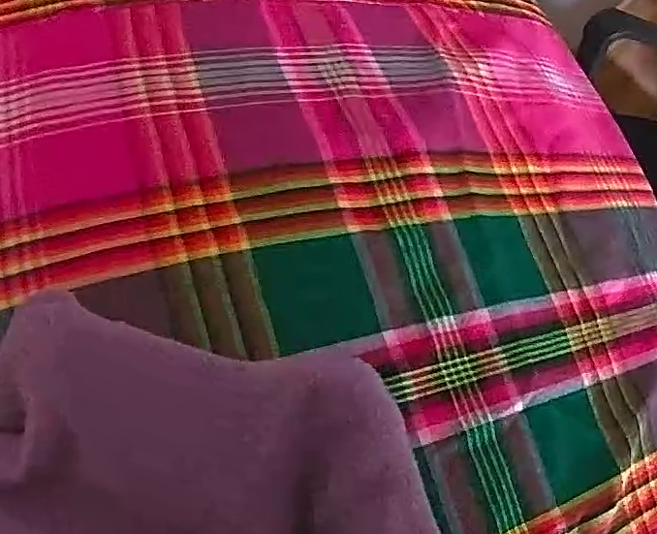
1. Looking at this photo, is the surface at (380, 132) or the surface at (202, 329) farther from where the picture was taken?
Of the surface at (380, 132) and the surface at (202, 329), the camera is farther from the surface at (380, 132).
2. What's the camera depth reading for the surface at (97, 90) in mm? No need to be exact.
By my estimate, the surface at (97, 90) is 205 millimeters from the camera.
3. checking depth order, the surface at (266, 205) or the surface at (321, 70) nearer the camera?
The nearer to the camera, of the surface at (266, 205) and the surface at (321, 70), is the surface at (266, 205).
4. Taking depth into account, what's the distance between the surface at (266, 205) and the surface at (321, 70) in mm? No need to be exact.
The actual distance between the surface at (266, 205) and the surface at (321, 70) is close to 77 millimeters.
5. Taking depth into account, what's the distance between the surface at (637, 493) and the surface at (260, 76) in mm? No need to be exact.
The straight-line distance between the surface at (637, 493) and the surface at (260, 76) is 224 millimeters.
